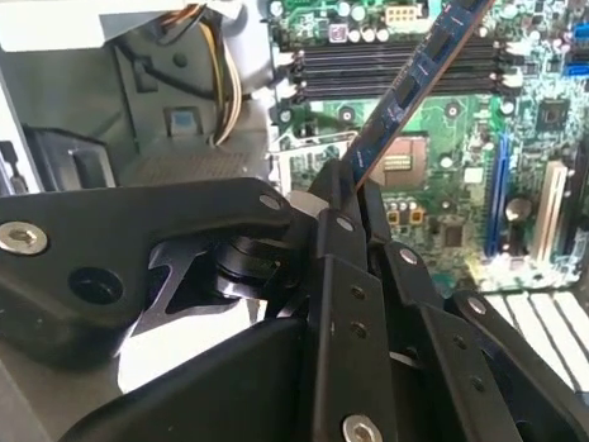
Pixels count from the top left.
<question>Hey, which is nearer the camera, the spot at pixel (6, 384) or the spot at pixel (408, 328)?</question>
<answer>spot at pixel (6, 384)</answer>
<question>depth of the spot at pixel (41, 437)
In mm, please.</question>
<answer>61</answer>
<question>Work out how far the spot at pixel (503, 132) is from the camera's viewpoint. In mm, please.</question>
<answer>349</answer>
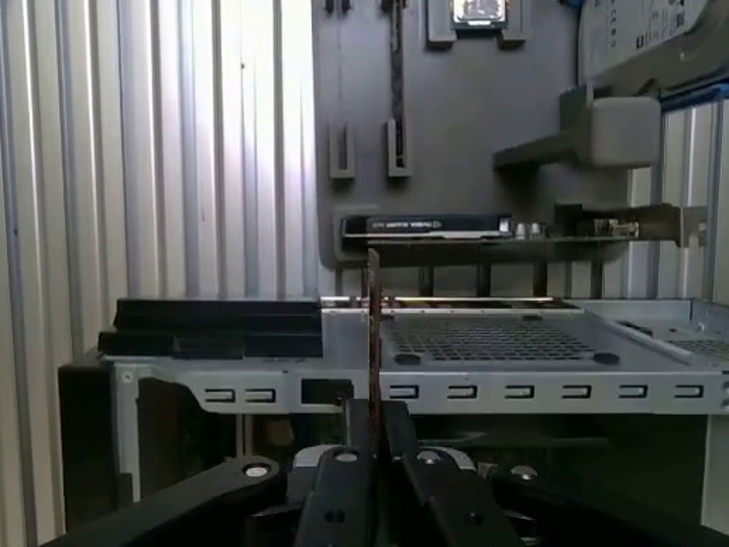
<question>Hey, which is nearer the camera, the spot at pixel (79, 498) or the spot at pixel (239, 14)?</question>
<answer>spot at pixel (79, 498)</answer>
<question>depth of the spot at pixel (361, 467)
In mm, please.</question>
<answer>113</answer>
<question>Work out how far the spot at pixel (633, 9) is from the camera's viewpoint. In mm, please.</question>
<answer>302</answer>
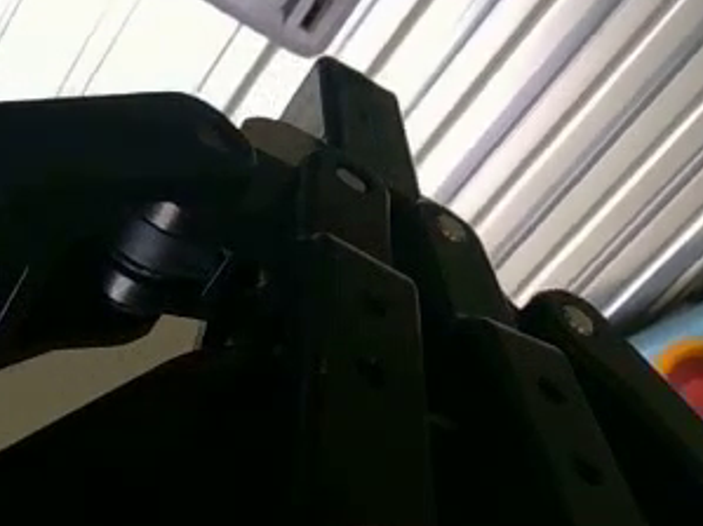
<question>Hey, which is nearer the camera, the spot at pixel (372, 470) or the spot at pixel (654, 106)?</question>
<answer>spot at pixel (372, 470)</answer>
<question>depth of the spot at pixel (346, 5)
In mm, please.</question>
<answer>347</answer>
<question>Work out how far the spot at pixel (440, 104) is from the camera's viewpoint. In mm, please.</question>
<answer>381</answer>
